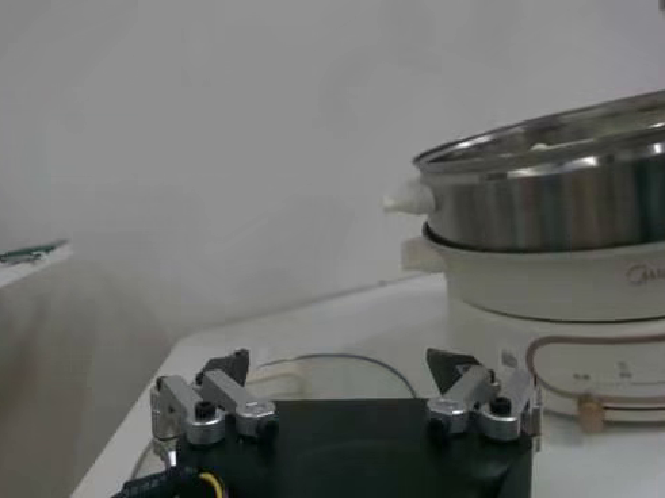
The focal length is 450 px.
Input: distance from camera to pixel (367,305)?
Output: 27.8 in
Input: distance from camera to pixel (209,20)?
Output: 26.3 in
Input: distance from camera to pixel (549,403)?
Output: 14.1 in
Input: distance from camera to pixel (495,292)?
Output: 14.3 in
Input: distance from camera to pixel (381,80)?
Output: 27.1 in
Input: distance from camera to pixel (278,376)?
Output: 21.5 in
